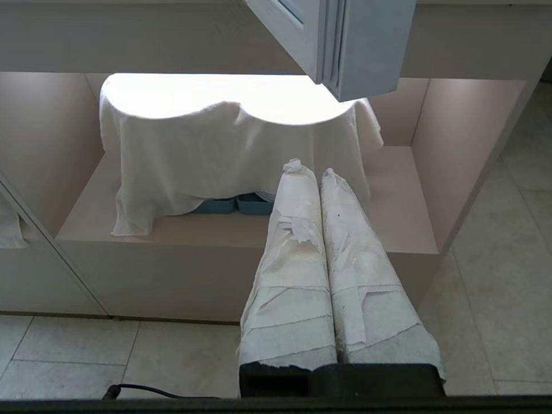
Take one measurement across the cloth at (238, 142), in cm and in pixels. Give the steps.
Real size ≈ 58.2 cm
Edges: (111, 156), (379, 128)
Size in pixels = √((379 − 111)² + (156 − 128)²) = 269 px
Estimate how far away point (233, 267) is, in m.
0.847
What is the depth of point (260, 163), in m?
0.710
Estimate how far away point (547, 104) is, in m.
1.730
